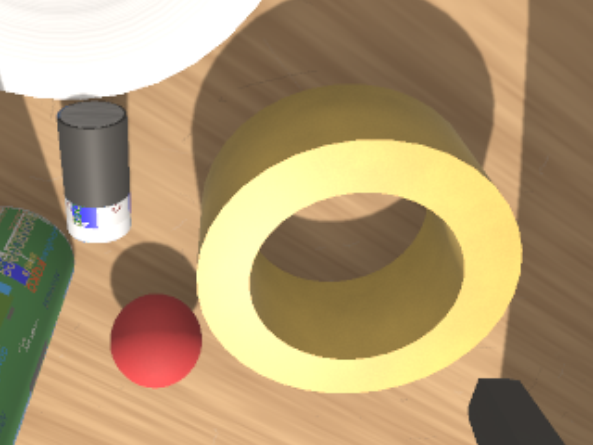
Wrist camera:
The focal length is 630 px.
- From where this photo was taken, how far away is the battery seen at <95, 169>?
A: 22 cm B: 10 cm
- A: 22 cm
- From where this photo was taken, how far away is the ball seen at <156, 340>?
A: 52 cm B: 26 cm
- B: 26 cm
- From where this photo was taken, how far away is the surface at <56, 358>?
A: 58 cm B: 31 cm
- B: 31 cm
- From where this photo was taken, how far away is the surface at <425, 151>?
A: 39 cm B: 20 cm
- B: 20 cm
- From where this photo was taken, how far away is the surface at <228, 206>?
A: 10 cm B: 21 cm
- B: 21 cm
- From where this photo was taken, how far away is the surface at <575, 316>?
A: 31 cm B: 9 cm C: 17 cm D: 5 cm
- A: 31 cm
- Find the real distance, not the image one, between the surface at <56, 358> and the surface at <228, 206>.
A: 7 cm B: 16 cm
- B: 16 cm
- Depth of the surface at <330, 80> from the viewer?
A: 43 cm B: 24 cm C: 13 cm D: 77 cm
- B: 24 cm
